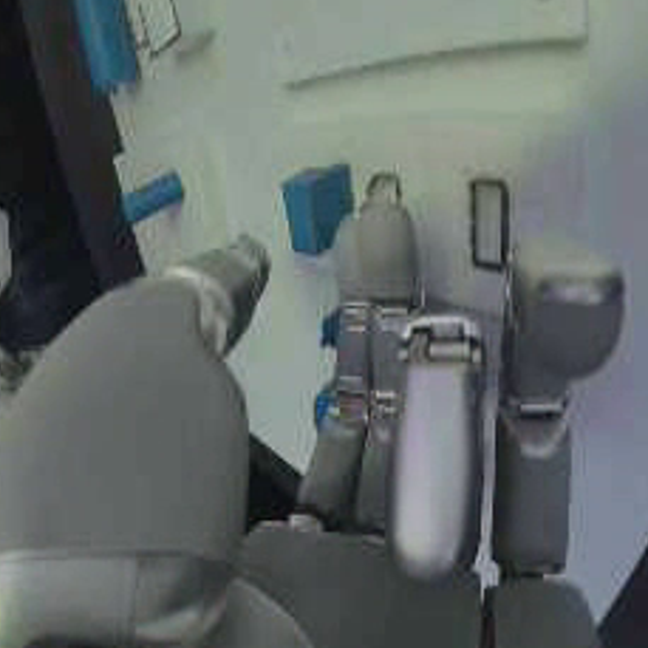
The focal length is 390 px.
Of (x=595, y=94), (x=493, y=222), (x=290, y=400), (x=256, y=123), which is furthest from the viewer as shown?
(x=290, y=400)

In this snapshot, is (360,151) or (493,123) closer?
(493,123)

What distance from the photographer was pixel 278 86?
14.8 cm

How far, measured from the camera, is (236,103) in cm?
17.0

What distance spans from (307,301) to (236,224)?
5.4 cm

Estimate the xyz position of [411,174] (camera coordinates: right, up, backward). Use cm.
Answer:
(3.0, 4.0, -12.3)

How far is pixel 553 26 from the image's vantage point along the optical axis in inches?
2.96

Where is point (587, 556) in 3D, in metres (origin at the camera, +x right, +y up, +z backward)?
(0.122, -0.084, -0.141)

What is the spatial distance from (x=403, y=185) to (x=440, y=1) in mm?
50

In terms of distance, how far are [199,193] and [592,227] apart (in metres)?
0.202

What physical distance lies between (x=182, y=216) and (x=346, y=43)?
0.538 ft

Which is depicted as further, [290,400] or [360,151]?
[290,400]

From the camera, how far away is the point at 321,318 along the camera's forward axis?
19.7 cm

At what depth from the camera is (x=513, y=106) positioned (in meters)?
0.094

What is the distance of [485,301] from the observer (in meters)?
0.123

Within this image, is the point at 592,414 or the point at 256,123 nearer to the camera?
the point at 592,414

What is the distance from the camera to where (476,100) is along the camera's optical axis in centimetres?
10.1

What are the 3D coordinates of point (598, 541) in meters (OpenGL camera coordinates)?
(0.121, -0.076, -0.134)

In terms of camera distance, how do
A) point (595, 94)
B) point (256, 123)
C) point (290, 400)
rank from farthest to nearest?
1. point (290, 400)
2. point (256, 123)
3. point (595, 94)

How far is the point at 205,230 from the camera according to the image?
0.229 metres

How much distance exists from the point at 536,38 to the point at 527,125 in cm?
2.0

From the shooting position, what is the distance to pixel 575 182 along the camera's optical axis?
0.091 m
